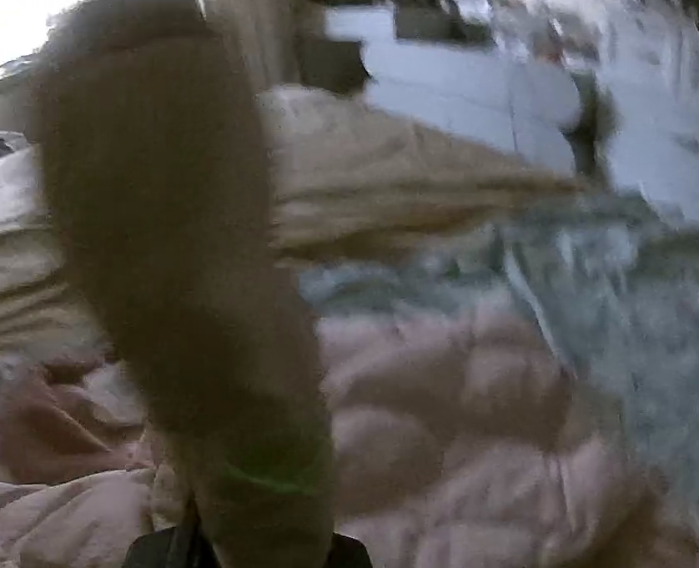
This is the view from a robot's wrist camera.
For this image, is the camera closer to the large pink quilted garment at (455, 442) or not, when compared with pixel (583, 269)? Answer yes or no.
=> yes
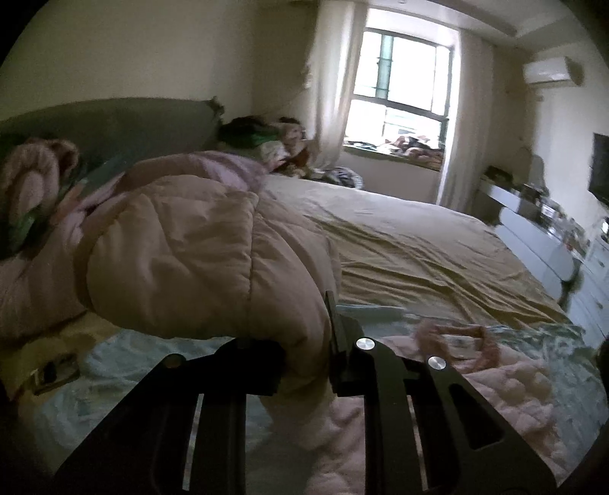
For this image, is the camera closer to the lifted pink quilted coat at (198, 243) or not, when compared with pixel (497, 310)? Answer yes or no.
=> yes
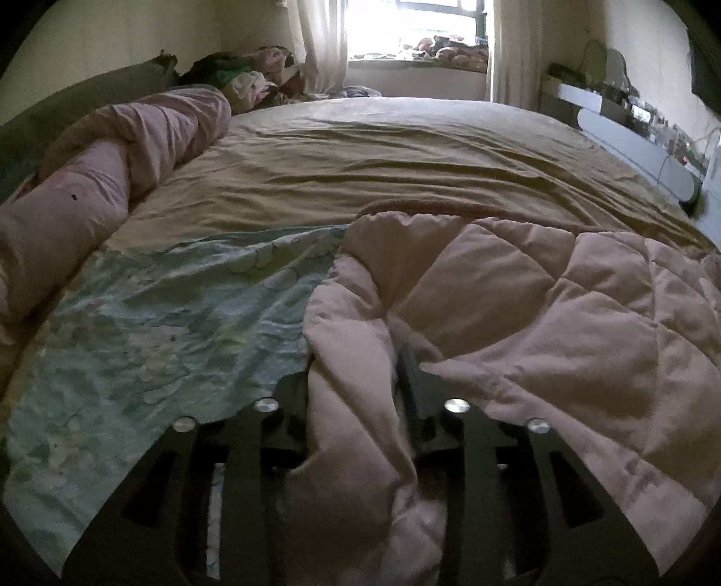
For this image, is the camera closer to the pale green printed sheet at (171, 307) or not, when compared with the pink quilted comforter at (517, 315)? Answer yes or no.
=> no
